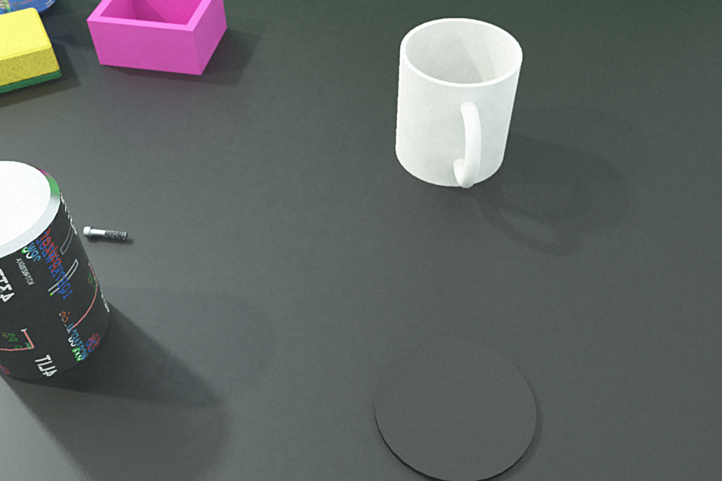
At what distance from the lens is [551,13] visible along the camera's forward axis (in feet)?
2.32

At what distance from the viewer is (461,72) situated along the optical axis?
1.853 feet

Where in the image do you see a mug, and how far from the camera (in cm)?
(456, 105), 49.1 cm

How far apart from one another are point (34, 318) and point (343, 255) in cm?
19.6

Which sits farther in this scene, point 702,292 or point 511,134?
point 511,134

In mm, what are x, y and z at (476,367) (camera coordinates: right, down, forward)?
(68, 75, 434)

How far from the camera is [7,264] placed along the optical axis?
0.36 metres

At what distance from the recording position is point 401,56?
50.3 centimetres

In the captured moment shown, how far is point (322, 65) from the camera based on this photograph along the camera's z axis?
0.65 m

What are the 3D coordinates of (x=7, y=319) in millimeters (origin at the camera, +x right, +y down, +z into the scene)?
(-185, 42, 387)

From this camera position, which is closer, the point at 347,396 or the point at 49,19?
the point at 347,396

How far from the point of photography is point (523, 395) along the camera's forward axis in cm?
42.2

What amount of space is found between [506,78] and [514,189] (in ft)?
0.30

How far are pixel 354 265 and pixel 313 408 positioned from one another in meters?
0.11

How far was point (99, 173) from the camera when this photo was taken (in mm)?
553

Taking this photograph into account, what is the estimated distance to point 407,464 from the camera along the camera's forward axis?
394 mm

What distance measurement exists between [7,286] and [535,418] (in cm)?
28.8
